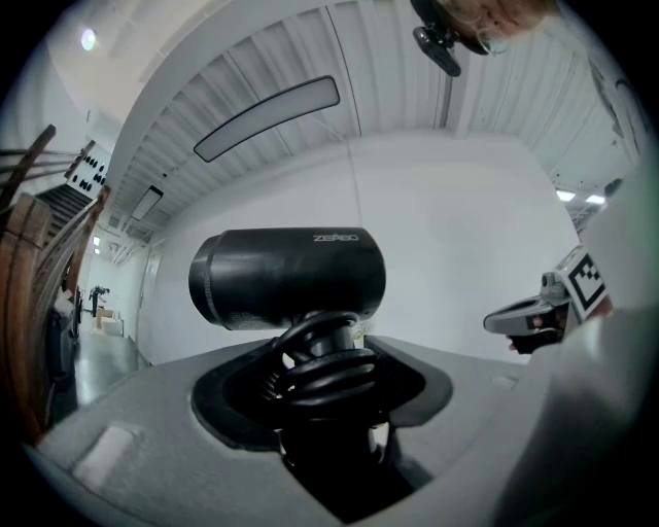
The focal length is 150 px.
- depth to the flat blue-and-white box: flat blue-and-white box not visible
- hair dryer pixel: <293, 278>
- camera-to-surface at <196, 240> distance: 1.58 metres
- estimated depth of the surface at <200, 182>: 1.63 metres
